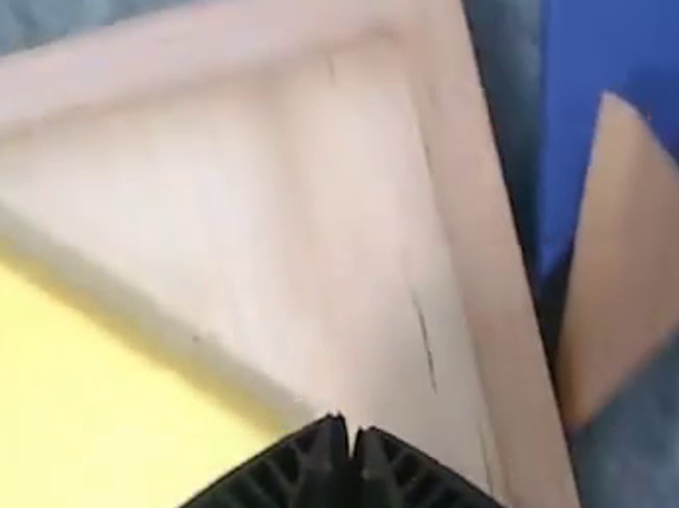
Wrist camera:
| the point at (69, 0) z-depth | 147 mm. |
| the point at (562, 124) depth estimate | 131 mm. |
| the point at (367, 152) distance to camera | 140 mm. |
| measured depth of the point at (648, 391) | 138 mm. |
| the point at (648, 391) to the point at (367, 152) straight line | 58 mm. |
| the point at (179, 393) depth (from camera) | 145 mm. |
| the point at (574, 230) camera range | 133 mm. |
